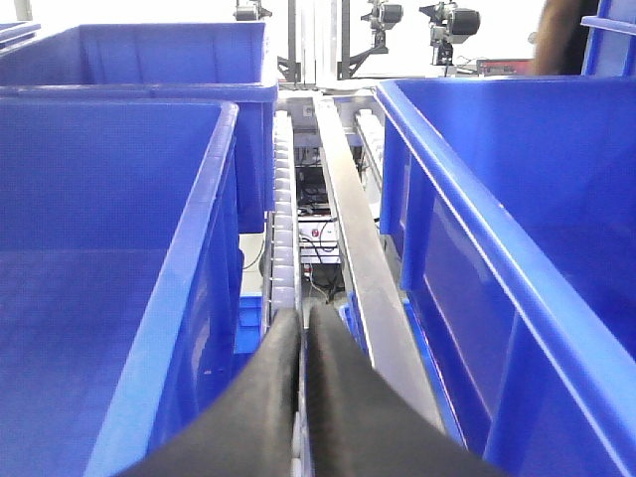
Relative to the camera, the roller track near column 284, row 230 sits at a depth of 23.3 inches.
Along the camera's viewing axis, the surface at column 21, row 286 is 18.3 inches out.
In this image, the depth of the surface at column 228, row 366 is roughly 13.7 inches.
By my estimate, the surface at column 547, row 439 is 7.9 inches from the camera.
The 3D distance between the roller track near column 284, row 230 and the surface at column 21, row 286 comes to 10.9 inches.
Between the surface at column 32, row 352 and the surface at column 98, row 290, the one lying at greater depth is the surface at column 98, row 290.
The estimated depth of the surface at column 203, row 214 from the camera is 10.4 inches.
